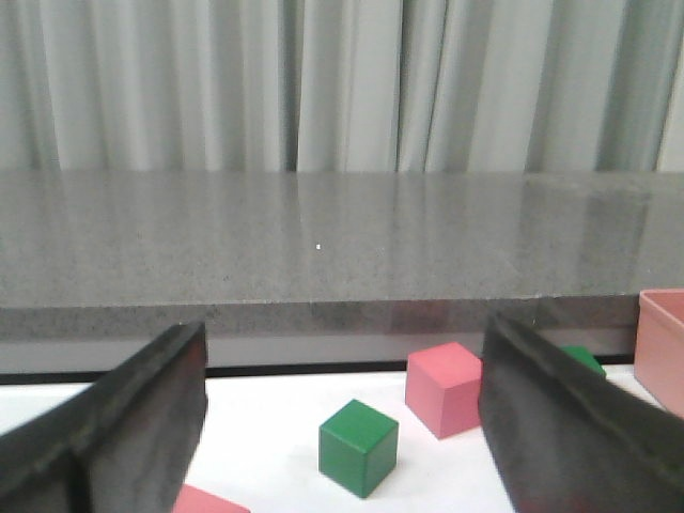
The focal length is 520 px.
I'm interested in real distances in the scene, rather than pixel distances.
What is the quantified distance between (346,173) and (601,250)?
0.561 metres

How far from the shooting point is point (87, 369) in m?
0.568

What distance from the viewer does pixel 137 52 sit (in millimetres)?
1034

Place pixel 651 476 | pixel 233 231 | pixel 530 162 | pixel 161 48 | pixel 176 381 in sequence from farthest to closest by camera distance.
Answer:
pixel 530 162
pixel 161 48
pixel 233 231
pixel 176 381
pixel 651 476

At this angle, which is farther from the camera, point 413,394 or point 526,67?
point 526,67

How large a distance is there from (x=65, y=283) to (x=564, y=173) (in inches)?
39.02

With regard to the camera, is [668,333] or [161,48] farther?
[161,48]

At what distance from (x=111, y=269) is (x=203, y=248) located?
117 millimetres

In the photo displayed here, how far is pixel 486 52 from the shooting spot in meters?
1.115

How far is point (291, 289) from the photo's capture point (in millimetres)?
578

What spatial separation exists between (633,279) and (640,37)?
756 mm

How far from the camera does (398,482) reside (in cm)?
44.9

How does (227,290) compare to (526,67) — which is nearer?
(227,290)

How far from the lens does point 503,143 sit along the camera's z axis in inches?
45.97

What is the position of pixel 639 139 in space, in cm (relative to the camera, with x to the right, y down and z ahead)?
(66.8, -21.0, 119.0)

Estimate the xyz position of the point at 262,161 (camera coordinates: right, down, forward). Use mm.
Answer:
(-175, -154, 1141)

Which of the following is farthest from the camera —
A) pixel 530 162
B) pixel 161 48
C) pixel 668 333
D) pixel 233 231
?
pixel 530 162

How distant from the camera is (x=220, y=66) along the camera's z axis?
1.055 meters

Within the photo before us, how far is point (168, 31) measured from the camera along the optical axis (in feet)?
3.509

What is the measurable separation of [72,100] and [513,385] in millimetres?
1163

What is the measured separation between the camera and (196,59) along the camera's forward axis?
1.060 meters

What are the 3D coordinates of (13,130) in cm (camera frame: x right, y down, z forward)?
(-67.5, -20.9, 108.2)

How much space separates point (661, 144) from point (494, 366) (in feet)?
4.280
